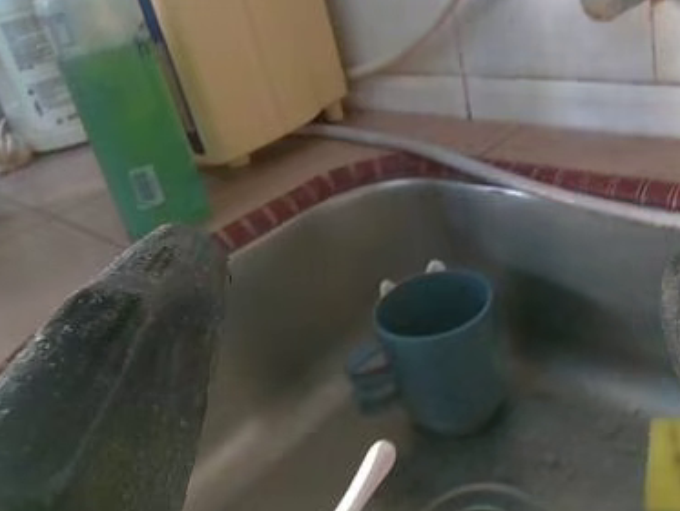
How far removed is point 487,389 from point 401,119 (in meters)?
0.255

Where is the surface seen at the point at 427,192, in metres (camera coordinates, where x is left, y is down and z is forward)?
(-0.066, -0.047, 0.539)

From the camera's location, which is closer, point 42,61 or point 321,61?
point 321,61

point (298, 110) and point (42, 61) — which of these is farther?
point (42, 61)

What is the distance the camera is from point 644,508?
0.419 meters

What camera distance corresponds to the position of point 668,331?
95 mm

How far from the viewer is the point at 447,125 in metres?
0.594

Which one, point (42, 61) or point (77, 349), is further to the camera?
point (42, 61)

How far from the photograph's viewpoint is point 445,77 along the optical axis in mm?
596

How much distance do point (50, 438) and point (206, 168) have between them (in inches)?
22.46

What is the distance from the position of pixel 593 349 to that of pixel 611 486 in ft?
0.306

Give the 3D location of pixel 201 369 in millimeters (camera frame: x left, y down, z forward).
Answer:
(16, 13, 89)

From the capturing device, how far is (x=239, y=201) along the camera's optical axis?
0.556 meters

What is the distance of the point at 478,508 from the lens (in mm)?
459

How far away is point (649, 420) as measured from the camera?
0.464 m

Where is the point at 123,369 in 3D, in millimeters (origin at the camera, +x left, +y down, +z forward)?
(20, 10, 69)

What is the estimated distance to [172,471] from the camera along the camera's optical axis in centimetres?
8.0

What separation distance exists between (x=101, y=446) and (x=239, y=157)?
0.548 m

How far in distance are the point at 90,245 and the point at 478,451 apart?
315 millimetres

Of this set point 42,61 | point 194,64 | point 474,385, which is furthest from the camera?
point 42,61

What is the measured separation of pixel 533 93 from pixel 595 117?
0.054 metres

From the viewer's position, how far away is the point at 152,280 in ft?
0.262

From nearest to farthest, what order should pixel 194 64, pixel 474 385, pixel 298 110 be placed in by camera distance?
pixel 474 385 < pixel 194 64 < pixel 298 110
